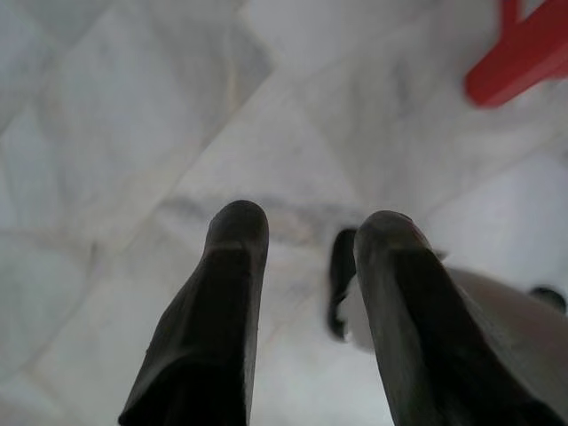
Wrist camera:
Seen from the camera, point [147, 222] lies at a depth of sixty-seven centimetres.
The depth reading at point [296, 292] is sixty-four centimetres.
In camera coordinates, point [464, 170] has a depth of sixty-two centimetres.
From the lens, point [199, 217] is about sixty-six centimetres away.
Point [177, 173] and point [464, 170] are fifty-one centimetres apart.
